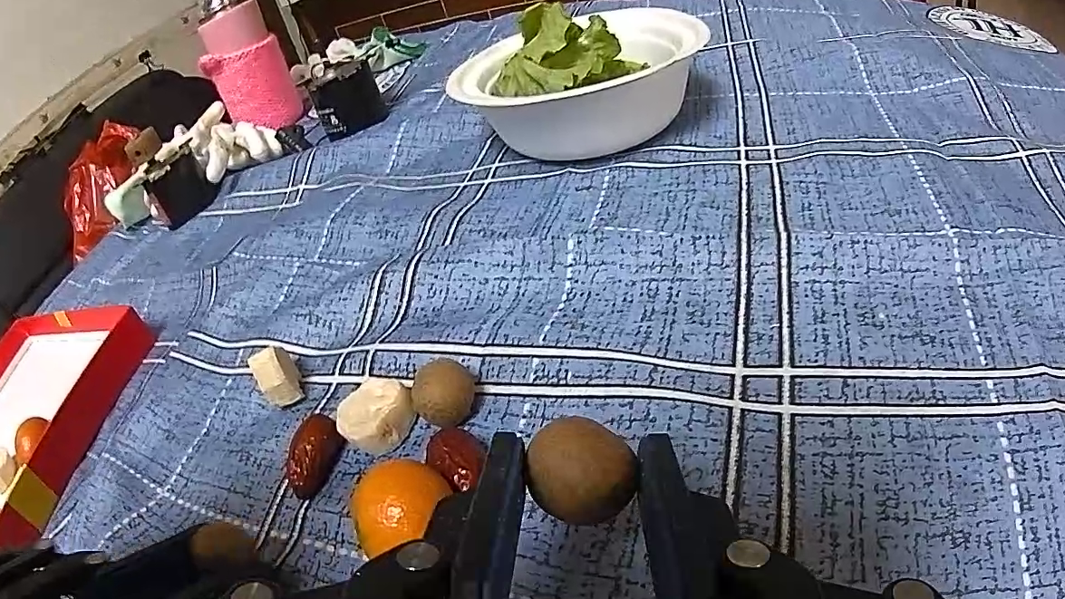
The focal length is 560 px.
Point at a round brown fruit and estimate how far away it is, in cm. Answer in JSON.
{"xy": [579, 466], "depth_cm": 10.9}
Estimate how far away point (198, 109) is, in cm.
119.4
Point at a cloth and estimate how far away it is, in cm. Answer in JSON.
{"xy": [896, 228], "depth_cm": 20.3}
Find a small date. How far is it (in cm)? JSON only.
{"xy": [317, 445], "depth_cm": 17.7}
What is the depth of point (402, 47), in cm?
52.8
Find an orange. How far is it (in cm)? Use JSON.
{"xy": [392, 498], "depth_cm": 13.4}
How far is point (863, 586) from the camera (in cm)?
11.5
